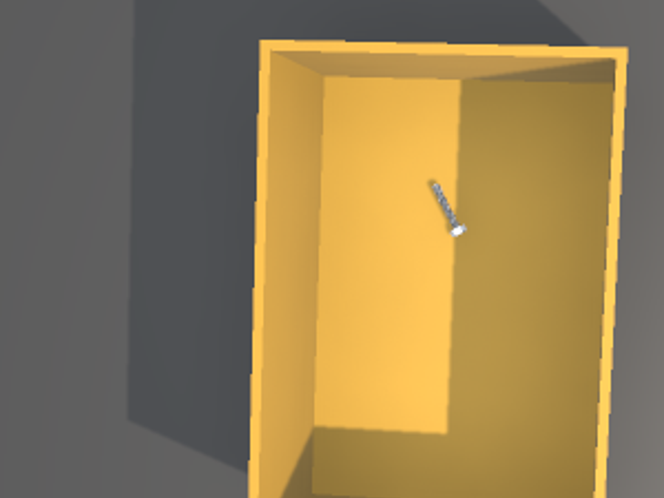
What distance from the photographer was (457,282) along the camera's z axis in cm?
45.7

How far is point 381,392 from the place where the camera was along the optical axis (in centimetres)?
46.3

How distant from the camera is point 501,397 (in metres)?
0.455

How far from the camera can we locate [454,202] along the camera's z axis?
0.456 m

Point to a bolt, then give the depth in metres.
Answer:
(448, 211), 0.453 metres

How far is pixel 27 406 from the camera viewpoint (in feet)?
1.610

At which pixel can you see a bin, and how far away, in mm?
(426, 326), 459 mm

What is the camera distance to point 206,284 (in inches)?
18.77
